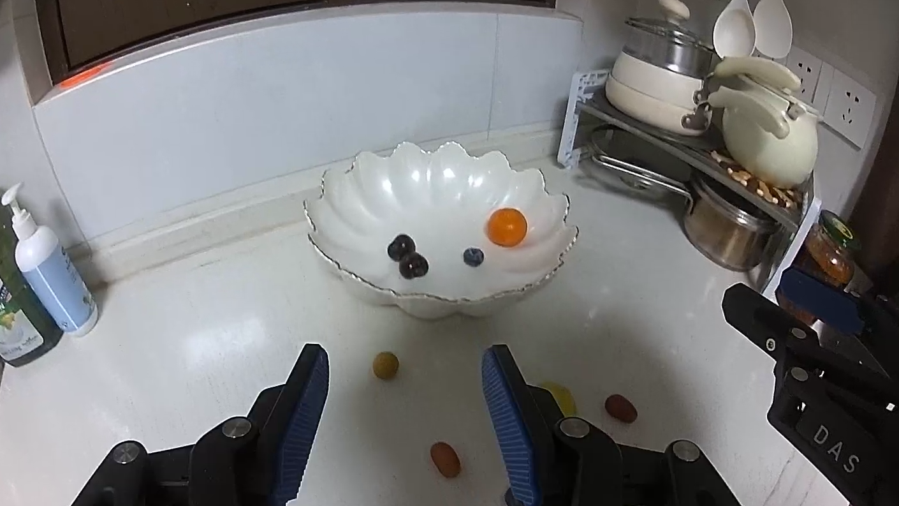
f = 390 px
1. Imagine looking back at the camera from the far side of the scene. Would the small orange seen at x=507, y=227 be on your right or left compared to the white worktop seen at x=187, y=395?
left
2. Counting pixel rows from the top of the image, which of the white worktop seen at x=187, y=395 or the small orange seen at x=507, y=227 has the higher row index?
the white worktop
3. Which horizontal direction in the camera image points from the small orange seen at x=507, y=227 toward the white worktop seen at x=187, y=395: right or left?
left
